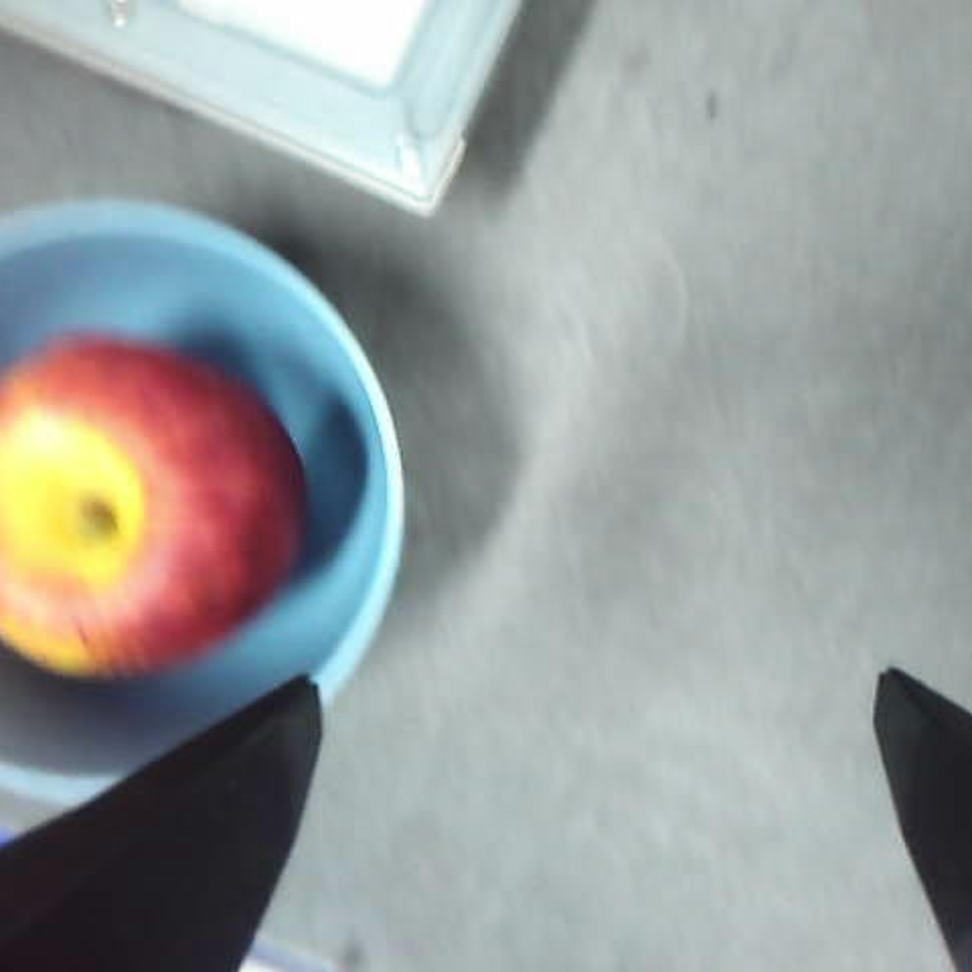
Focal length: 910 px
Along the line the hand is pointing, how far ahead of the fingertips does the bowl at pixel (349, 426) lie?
11.3 cm
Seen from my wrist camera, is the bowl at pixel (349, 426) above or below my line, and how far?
0.3 cm up
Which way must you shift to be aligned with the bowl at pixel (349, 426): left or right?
left
